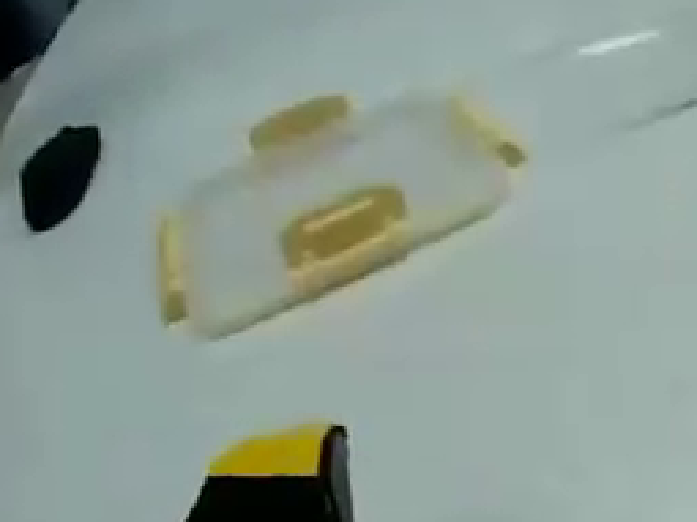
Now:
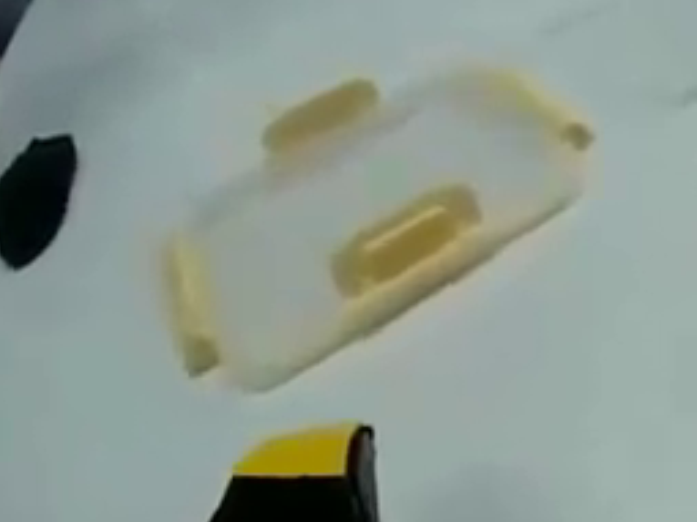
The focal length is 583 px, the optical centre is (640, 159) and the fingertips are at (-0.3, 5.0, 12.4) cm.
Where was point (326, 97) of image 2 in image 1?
[304, 106]
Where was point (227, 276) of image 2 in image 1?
[201, 246]
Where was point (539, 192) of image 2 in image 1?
[467, 198]
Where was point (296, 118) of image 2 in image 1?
[278, 123]
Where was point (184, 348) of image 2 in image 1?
[163, 302]
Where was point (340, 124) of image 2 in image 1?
[314, 131]
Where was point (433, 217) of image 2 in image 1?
[363, 209]
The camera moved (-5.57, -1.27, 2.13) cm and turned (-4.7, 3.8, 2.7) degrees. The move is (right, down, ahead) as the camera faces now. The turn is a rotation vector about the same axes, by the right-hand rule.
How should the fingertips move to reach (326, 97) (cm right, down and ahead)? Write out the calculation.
In image 1: (304, 106)
Lens distortion: too large to triangulate
Estimated depth ≈ 23.8 cm
Right of the camera ≈ -14.4 cm
Down from the camera ≈ -2.9 cm
From the fingertips = (right, down, depth) − fingertips = (-14.4, -2.9, 23.8) − (-0.3, 5.0, 12.4) = (-14.1, -7.9, 11.4) cm
Between the fingers? no
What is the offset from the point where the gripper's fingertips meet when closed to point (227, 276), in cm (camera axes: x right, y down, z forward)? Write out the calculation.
In image 1: (201, 246)
Lens distortion: too large to triangulate
Estimated depth ≈ 20.1 cm
Right of the camera ≈ -17.8 cm
Down from the camera ≈ 5.0 cm
From the fingertips = (right, down, depth) − fingertips = (-17.8, 5.0, 20.1) − (-0.3, 5.0, 12.4) = (-17.5, 0.0, 7.7) cm
Between the fingers? no
